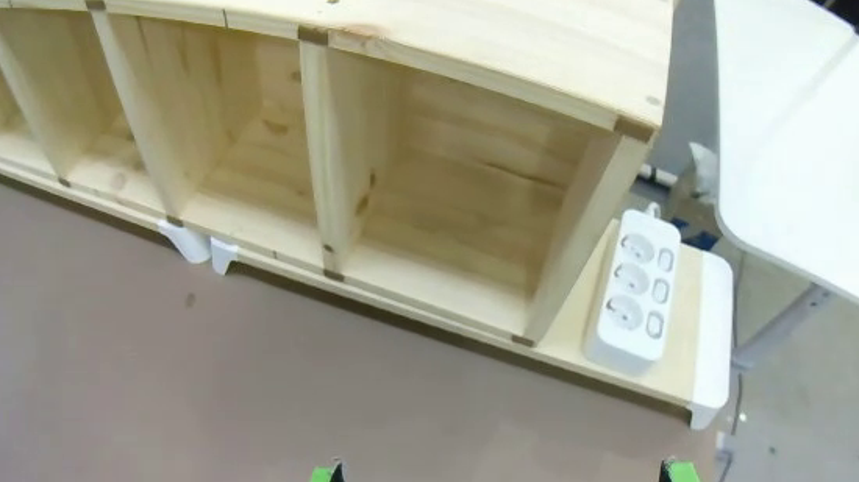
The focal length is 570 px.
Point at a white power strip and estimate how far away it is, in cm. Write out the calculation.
Pixel: (633, 292)
Edges: (605, 283), (670, 300)
Apparent span = sqrt((670 - 605)**2 + (300 - 283)**2) = 67 px
Physical span ~ 6.8 cm
Depth = focal length * physical span / apparent span = 570 * 6.8 / 67 = 57.9 cm
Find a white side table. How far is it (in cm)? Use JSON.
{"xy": [831, 170], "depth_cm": 90.7}
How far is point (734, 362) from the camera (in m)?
1.171
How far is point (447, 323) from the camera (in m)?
0.537
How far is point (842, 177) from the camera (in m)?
0.906
